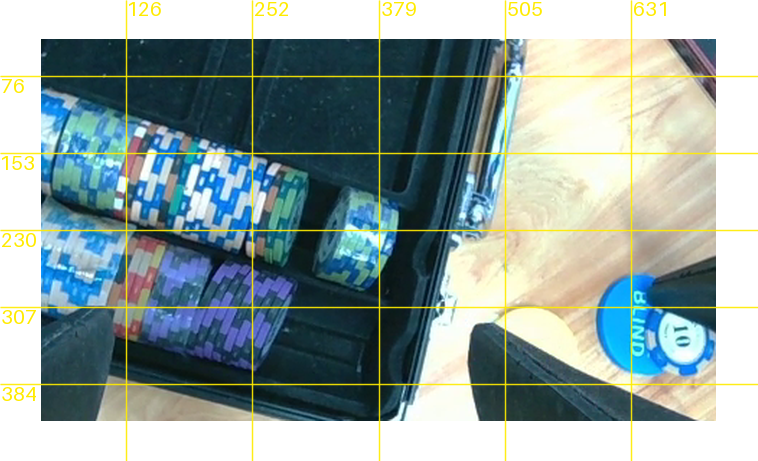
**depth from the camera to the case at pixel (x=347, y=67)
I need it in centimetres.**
29.6cm from the camera.

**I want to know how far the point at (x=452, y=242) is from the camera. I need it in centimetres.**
Its depth is about 27.0cm.

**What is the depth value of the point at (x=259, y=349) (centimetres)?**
About 22.6cm.

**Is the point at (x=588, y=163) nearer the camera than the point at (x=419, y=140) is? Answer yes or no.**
No

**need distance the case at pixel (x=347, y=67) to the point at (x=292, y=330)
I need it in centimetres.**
Approximately 12.5cm.

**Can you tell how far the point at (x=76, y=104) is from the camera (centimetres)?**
It's roughly 21.7cm from the lens.

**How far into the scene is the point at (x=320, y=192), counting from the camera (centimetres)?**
It's roughly 26.8cm from the lens.

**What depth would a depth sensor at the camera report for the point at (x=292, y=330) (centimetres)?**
I'd estimate 26.6cm.

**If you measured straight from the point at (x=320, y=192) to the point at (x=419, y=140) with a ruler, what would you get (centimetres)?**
Around 5.2cm.

